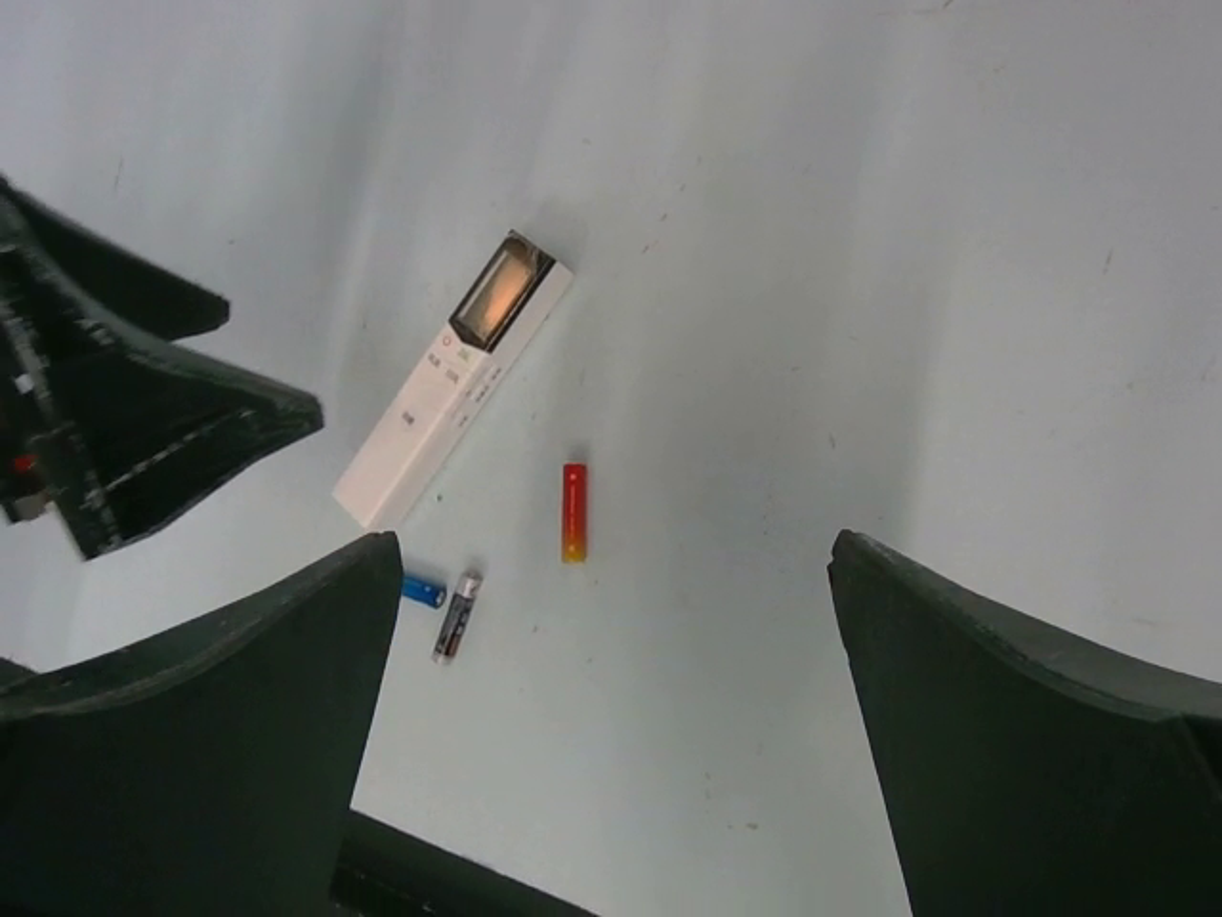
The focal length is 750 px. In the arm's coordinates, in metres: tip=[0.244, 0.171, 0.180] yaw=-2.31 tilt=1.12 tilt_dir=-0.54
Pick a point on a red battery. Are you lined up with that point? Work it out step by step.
Red battery: pixel (575, 472)
Where the gripper would land if lowered vertically: (775, 577)
Offset right in the image ≈ -0.084 m
Offset up in the image ≈ 0.046 m
Image right, in the arm's axes = (cos(yaw), sin(yaw)) = (cos(-2.31), sin(-2.31)) = (-0.674, -0.739)
Image up, in the arm's axes = (-sin(yaw), cos(yaw)) = (0.739, -0.674)
Move = offset right * image right + offset up * image up = -0.084 * (-0.674, -0.739) + 0.046 * (0.739, -0.674) = (0.091, 0.031) m
Target = tip + move = (0.244, 0.171) + (0.091, 0.031) = (0.335, 0.202) m
Distance to move = sqrt(0.091^2 + 0.031^2) = 0.096 m
Lined up (within 0.02 m)? 0.096 >= 0.02, so no
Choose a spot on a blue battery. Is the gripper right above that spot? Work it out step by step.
Blue battery: pixel (430, 593)
Where the gripper would land if lowered vertically: (775, 577)
Offset right in the image ≈ -0.160 m
Offset up in the image ≈ -0.005 m
Image right, in the arm's axes = (cos(yaw), sin(yaw)) = (cos(-2.31), sin(-2.31)) = (-0.674, -0.739)
Image up, in the arm's axes = (-sin(yaw), cos(yaw)) = (0.739, -0.674)
Move = offset right * image right + offset up * image up = -0.160 * (-0.674, -0.739) + (-0.005) * (0.739, -0.674) = (0.104, 0.122) m
Target = tip + move = (0.244, 0.171) + (0.104, 0.122) = (0.348, 0.293) m
Distance to move = sqrt(0.104^2 + 0.122^2) = 0.160 m
Lined up (within 0.02 m)? 0.160 >= 0.02, so no
